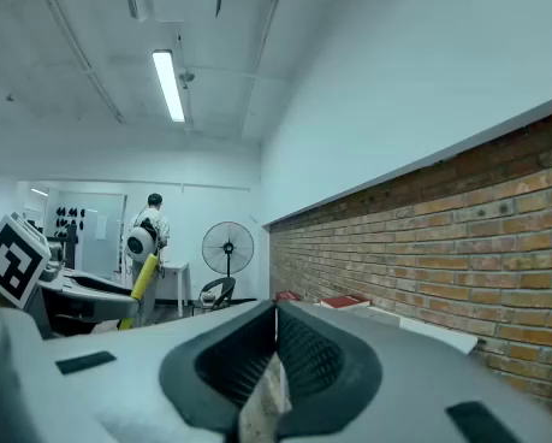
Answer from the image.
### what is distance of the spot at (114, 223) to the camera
2566 millimetres

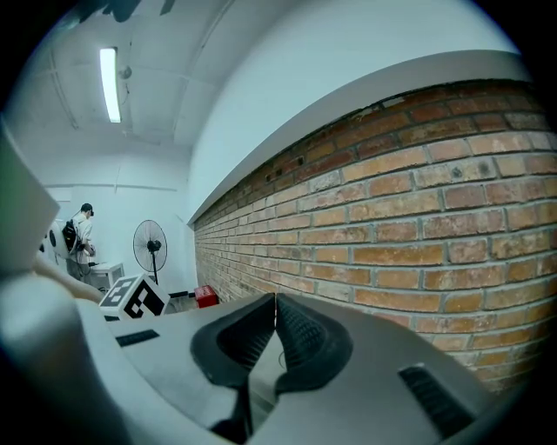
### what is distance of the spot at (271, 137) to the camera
395 millimetres

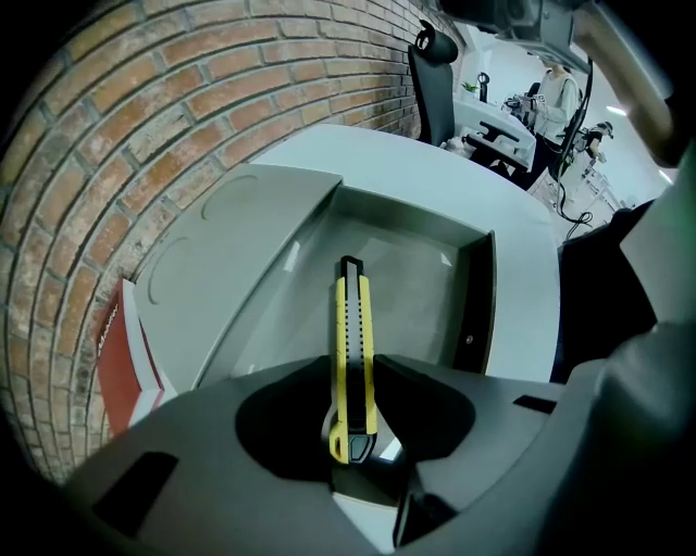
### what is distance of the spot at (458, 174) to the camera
216 millimetres

